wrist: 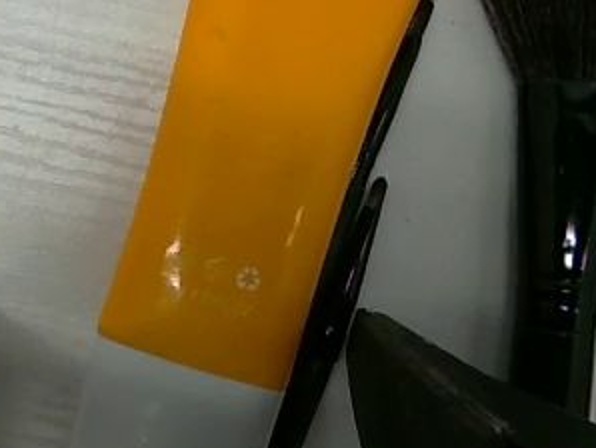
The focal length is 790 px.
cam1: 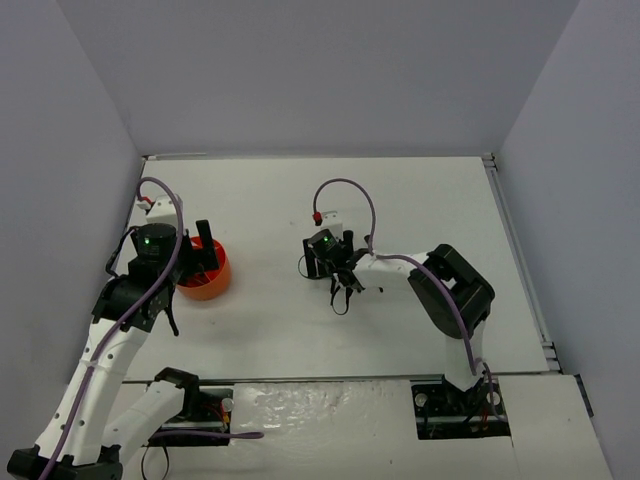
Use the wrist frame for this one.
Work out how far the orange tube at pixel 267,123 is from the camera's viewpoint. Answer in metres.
0.137 metres
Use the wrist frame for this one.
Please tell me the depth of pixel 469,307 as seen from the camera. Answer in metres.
0.159 metres
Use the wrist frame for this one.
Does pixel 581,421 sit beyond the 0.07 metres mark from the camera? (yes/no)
yes
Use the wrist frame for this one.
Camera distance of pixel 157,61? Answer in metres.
0.148 metres
